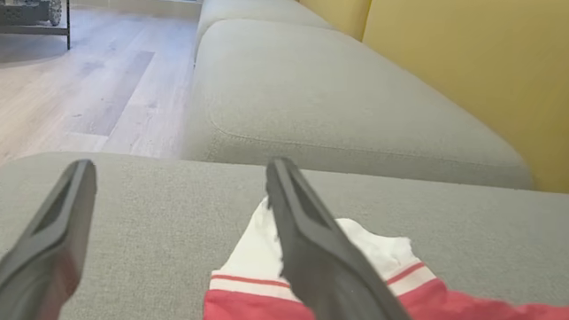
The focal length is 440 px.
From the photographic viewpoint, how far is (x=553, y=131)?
831 mm

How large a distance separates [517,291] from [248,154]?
410 millimetres

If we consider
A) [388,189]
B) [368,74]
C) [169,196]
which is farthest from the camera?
[368,74]

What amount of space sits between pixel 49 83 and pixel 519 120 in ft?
5.254

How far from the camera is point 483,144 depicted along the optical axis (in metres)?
0.827

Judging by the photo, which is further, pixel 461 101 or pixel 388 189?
pixel 461 101

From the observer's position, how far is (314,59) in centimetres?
111.3

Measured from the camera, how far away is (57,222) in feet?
0.258

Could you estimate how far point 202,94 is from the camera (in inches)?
33.52

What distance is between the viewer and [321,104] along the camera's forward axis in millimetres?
810

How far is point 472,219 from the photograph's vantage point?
0.490 metres

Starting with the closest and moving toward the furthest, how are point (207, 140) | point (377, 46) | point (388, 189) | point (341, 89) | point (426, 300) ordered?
point (426, 300) < point (388, 189) < point (207, 140) < point (341, 89) < point (377, 46)

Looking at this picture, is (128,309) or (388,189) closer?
(128,309)

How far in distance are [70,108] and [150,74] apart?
539 mm

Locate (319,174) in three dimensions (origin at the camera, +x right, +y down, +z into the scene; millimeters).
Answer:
(38, 15, 531)

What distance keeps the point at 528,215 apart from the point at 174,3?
3.483 metres

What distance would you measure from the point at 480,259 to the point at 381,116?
1.383 feet

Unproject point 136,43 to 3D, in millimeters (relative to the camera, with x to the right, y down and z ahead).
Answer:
(-850, -675, 2374)

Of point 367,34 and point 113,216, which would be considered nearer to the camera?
point 113,216

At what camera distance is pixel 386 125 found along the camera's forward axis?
2.623 ft

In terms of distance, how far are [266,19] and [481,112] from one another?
0.891 metres

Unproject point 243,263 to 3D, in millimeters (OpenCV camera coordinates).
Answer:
(-32, 78, 342)

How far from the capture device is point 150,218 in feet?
1.269
